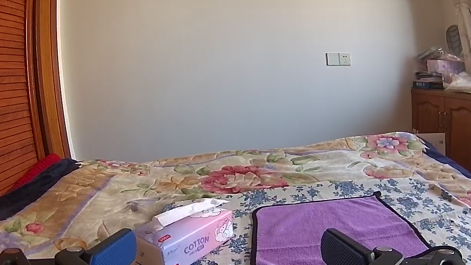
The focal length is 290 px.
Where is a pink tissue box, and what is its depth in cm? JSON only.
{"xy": [189, 241], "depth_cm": 40.6}
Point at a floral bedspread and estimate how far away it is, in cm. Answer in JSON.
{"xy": [266, 175], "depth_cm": 88.1}
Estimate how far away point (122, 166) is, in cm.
103.8
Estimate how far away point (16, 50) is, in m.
0.712
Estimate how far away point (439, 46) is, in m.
1.619
